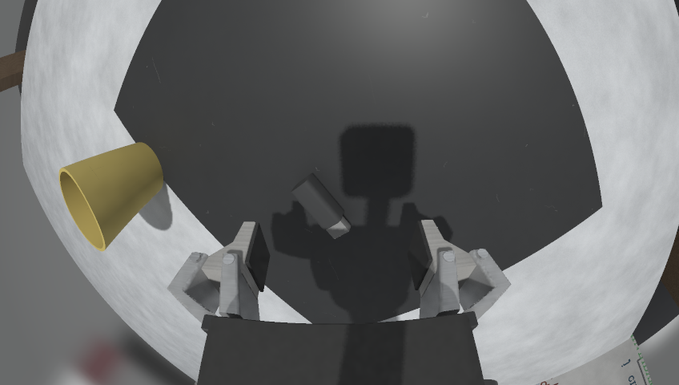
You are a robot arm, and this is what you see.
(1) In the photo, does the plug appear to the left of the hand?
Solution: Yes
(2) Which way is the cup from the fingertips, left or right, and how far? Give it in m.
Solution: left 0.171
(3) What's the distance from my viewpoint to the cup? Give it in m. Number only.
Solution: 0.137
